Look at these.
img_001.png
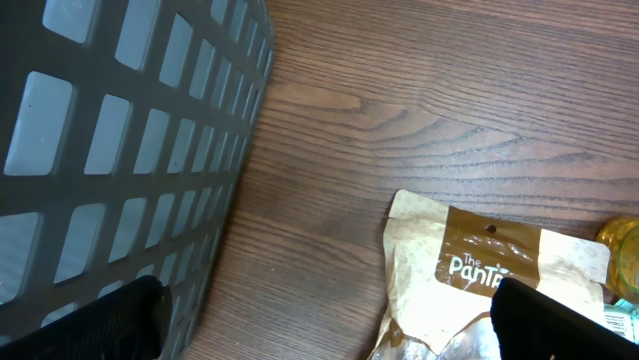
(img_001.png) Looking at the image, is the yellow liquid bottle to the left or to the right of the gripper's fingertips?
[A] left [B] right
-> [B] right
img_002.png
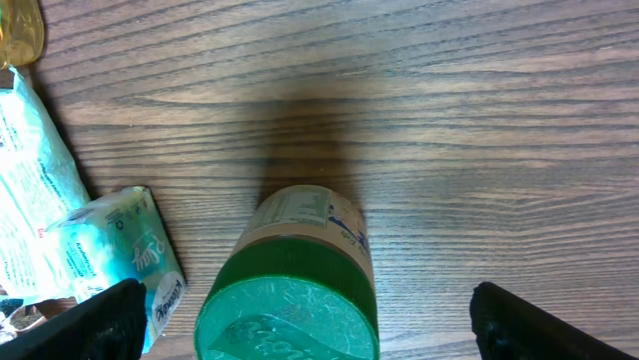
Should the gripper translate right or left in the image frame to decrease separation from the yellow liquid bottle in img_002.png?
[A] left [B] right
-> [A] left
